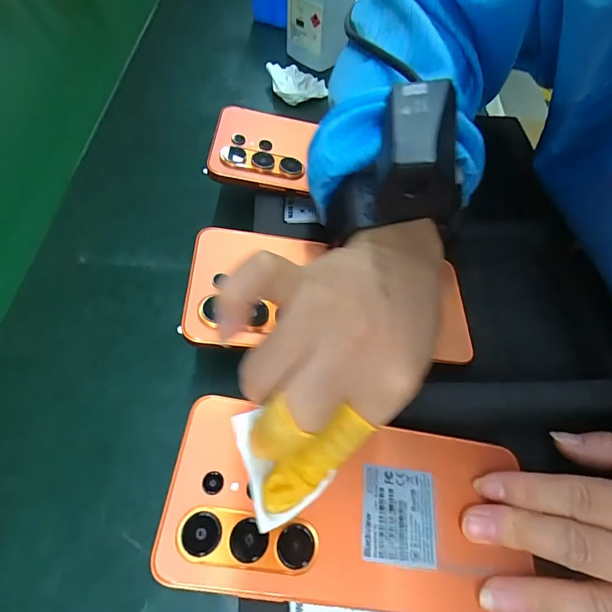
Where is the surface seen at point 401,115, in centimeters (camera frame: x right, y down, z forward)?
(4.0, -8.0, 16.8)

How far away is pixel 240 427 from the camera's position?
0.188 meters

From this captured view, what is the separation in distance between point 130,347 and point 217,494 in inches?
4.87

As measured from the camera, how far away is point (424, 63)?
0.206 metres

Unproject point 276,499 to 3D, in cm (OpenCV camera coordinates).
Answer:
(-1.2, 8.1, 16.9)

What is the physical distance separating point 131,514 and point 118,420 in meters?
0.051

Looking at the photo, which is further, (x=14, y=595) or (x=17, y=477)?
(x=17, y=477)

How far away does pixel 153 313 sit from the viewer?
0.898 ft

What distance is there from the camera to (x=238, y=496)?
0.582ft

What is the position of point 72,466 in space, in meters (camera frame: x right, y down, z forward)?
(-0.128, 0.087, 0.220)

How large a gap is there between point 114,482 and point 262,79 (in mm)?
383

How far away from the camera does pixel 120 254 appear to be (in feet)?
0.973

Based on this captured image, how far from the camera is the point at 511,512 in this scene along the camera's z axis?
0.600ft

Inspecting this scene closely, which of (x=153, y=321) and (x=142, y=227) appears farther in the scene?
(x=142, y=227)

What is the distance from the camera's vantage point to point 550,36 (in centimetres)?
21.1

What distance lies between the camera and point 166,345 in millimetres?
259

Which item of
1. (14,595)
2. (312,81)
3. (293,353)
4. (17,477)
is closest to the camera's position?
(293,353)

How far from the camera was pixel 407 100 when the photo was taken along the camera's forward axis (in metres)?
0.178

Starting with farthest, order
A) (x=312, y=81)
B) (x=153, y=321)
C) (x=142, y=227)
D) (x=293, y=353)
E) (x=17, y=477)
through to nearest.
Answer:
(x=312, y=81) > (x=142, y=227) > (x=153, y=321) > (x=17, y=477) > (x=293, y=353)

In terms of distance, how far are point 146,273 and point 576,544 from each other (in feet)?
0.938

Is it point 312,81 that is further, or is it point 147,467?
point 312,81

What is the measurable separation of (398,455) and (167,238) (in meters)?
0.228
